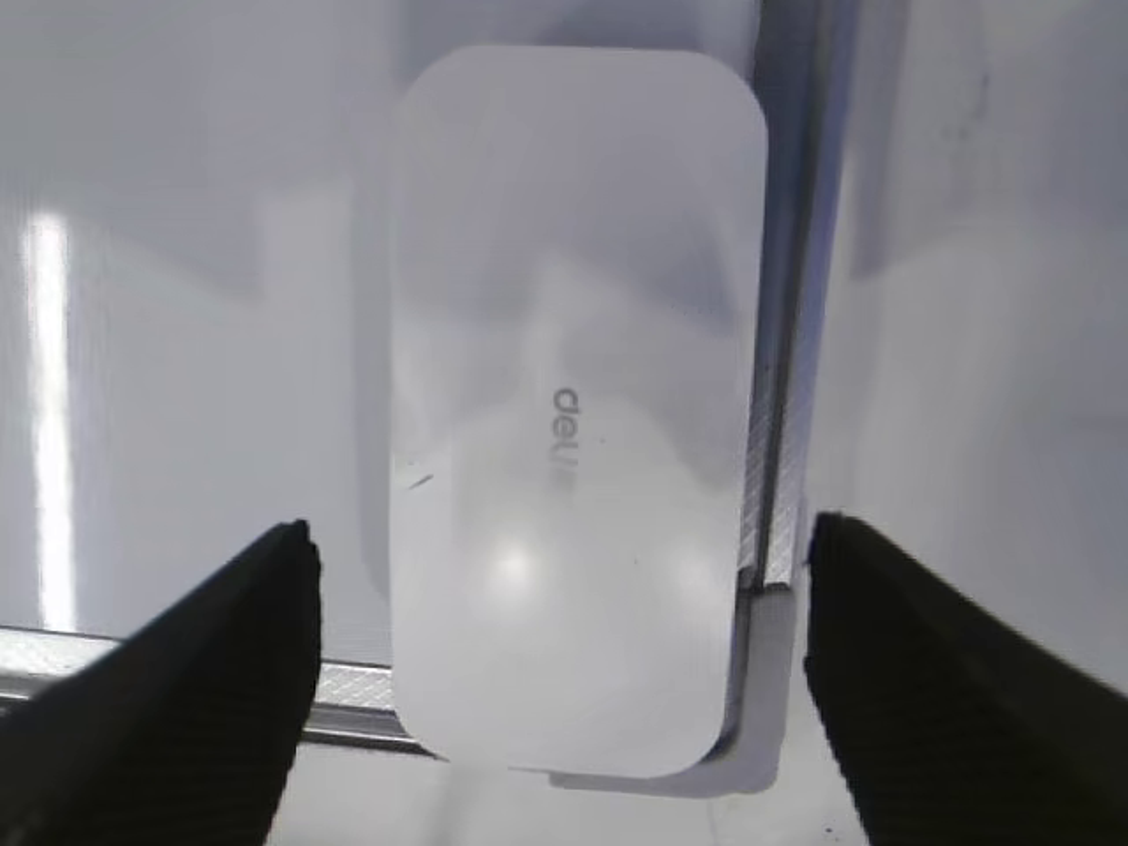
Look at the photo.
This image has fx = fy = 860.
Give me a length estimate for the eraser. Tell me briefly. -> close to 13cm
Tell me if the eraser is wider than 10cm. Reply YES or NO. -> NO
what is distance of the eraser to the camera
Tell me briefly. -> Roughly 14cm from the viewpoint.
